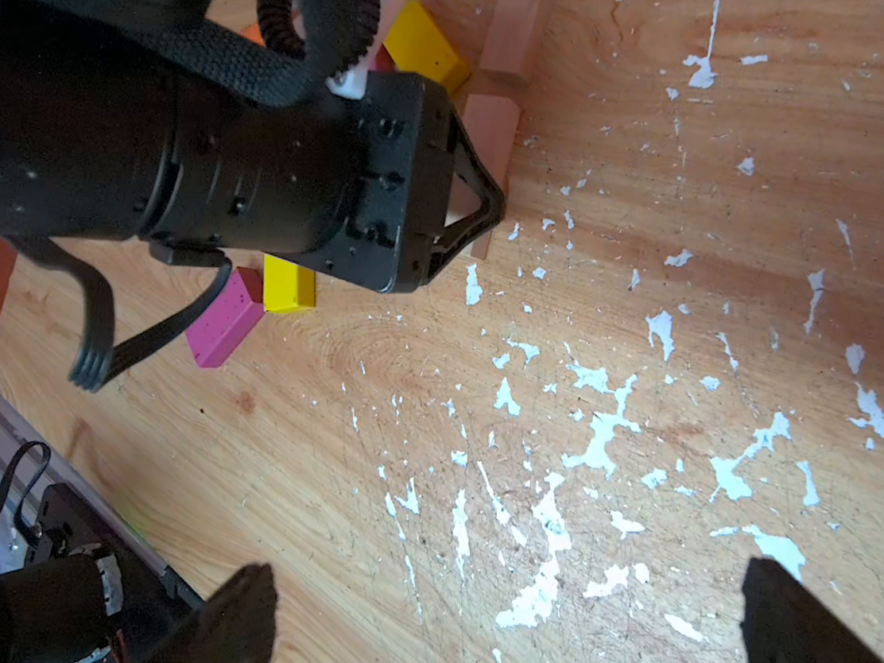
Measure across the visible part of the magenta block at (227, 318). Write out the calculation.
Actual span ≈ 6.8 cm
Opposite edges: (194, 359), (262, 277)
Span in pixels = √((262 - 194)² + (359 - 277)²) = 107 px
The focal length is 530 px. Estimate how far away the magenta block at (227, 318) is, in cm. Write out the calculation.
Depth = focal length · actual span / span in pixels = 530 · 6.8 / 107 = 33.7 cm
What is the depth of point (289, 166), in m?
0.16
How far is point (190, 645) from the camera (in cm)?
7.4
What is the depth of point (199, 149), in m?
0.14
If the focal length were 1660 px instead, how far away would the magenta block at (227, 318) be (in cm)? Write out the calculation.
Depth = focal length · actual span / span in pixels = 1660 · 6.8 / 107 = 105.5 cm
